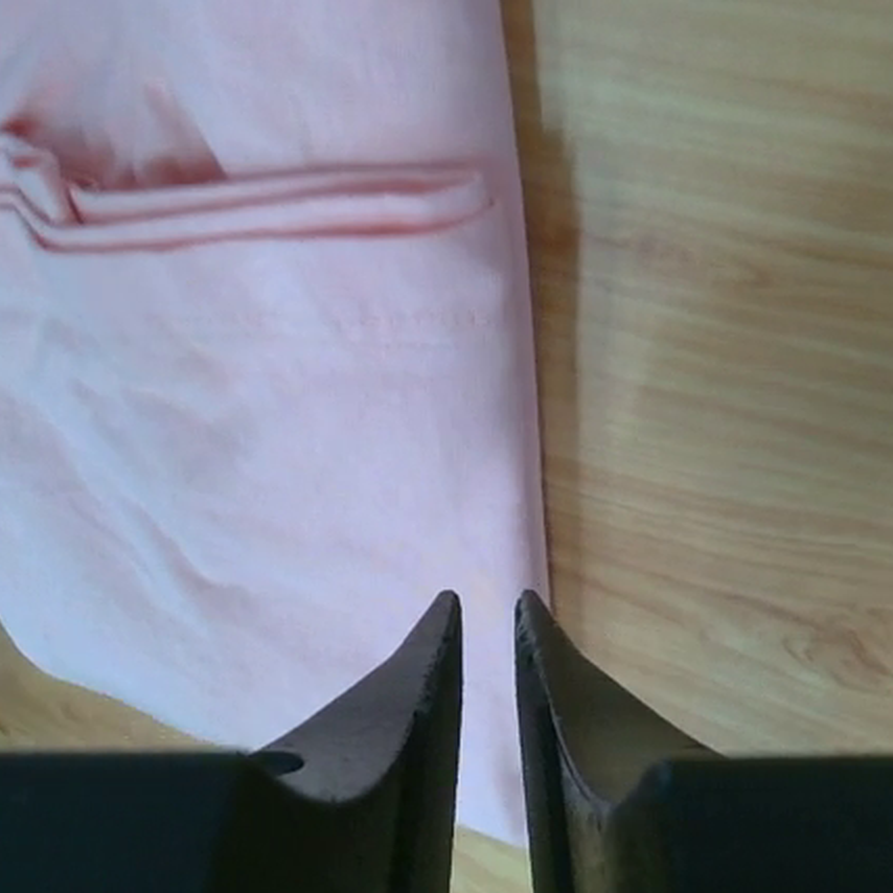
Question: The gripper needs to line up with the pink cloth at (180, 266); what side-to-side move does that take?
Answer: 6.4 cm left

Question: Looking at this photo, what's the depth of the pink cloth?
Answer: 16.7 cm

